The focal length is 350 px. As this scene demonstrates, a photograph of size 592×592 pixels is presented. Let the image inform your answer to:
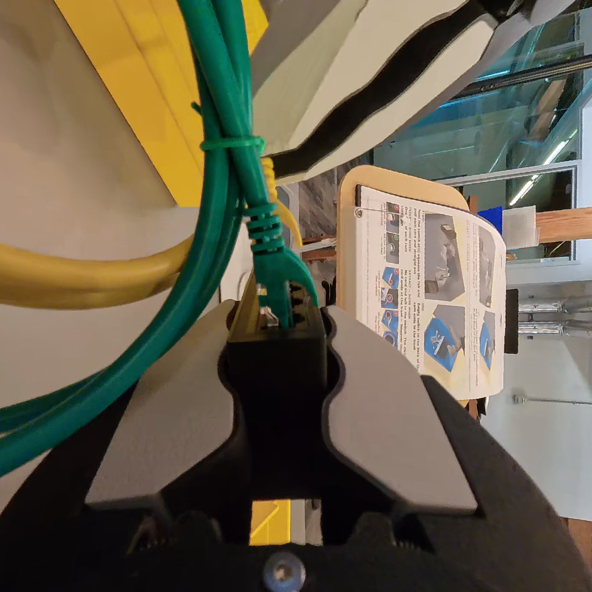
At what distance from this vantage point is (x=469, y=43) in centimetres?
11.9

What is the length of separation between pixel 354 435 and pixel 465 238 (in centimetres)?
54.9

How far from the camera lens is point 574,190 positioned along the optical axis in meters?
3.634

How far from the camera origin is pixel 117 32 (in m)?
0.271

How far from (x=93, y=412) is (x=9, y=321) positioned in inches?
8.13

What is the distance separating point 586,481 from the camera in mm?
3878

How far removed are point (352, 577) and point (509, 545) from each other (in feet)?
0.092

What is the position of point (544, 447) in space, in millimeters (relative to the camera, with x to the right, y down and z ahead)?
(2918, 1834, 4049)

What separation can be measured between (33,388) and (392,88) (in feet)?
0.869

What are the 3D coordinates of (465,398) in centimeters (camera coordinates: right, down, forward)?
(25.1, 15.7, 51.4)

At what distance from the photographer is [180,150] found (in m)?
0.332

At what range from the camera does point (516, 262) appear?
3822 millimetres

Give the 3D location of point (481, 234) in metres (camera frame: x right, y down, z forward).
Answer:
(0.292, -0.090, 0.581)

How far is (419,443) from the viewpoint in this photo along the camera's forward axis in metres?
0.071

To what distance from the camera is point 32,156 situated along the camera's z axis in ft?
0.796

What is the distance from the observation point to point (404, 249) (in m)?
0.498
